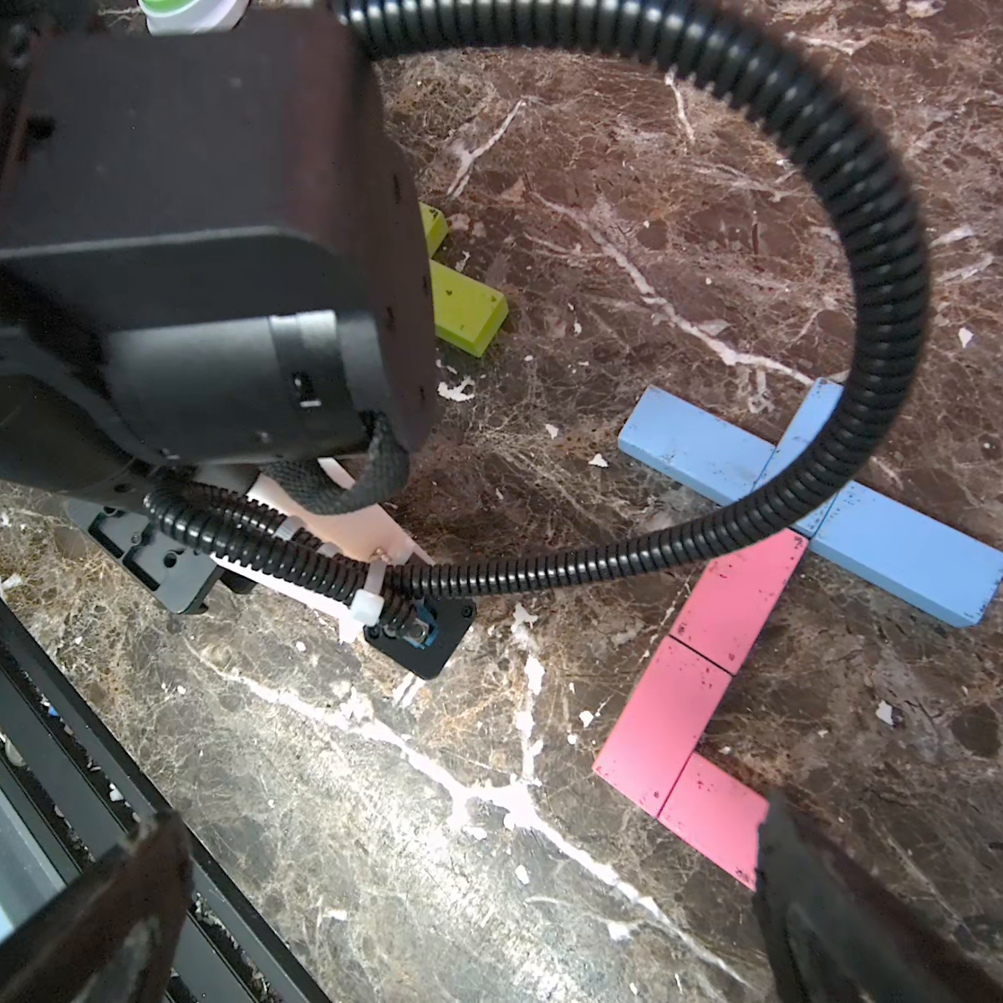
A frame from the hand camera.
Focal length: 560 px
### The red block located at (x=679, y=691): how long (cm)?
Approx. 6.0 cm

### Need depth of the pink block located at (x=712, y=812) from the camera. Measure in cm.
Approx. 21.5 cm

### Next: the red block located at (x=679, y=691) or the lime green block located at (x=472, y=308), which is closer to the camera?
The red block

